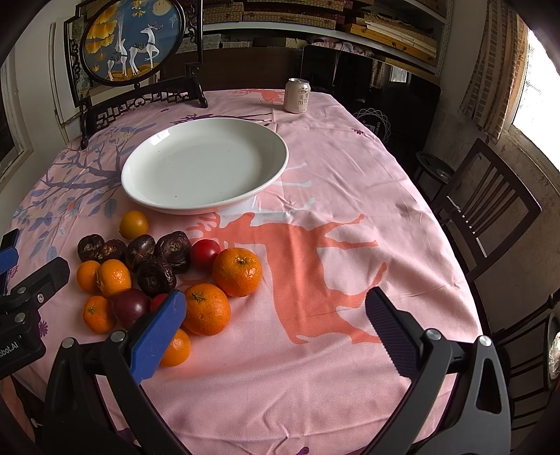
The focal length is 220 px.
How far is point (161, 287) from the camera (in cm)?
17.2
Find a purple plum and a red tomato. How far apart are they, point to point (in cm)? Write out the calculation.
Purple plum: pixel (130, 307), depth ≈ 14.4 cm
Red tomato: pixel (205, 253), depth ≈ 19.6 cm
Offset in the image plane ≈ 7.2 cm
Depth offset = 19.6 − 14.4 = 5.2 cm
Total distance = √(offset in the image plane² + depth offset²) = √(7.2² + 5.2²) = 8.9 cm
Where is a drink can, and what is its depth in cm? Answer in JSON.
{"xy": [296, 95], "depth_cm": 46.6}
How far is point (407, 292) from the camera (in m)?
0.201
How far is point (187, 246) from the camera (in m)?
0.206
